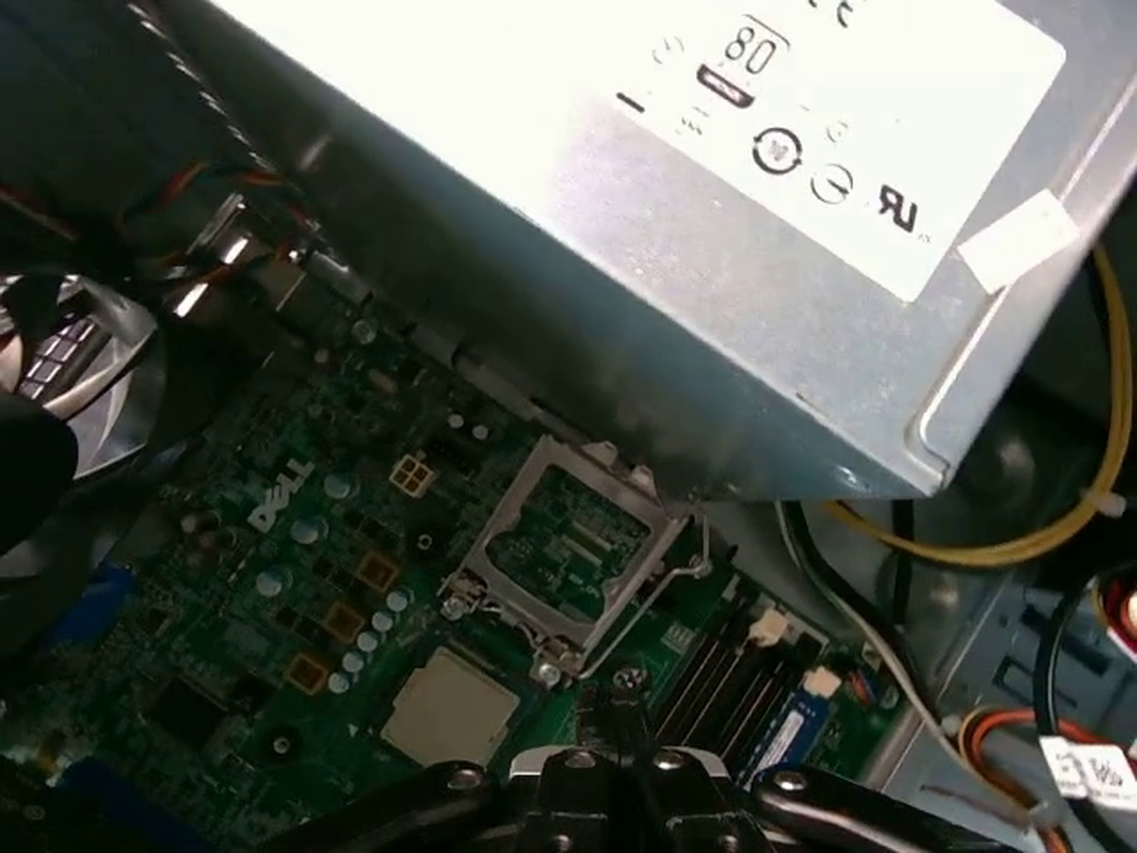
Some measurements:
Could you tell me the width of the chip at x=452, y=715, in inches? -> 1.3 inches.
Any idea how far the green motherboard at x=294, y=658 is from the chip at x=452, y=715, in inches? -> 2.0 inches.
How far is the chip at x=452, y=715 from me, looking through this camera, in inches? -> 8.4 inches.
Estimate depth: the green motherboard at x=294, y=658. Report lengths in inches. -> 8.3 inches.
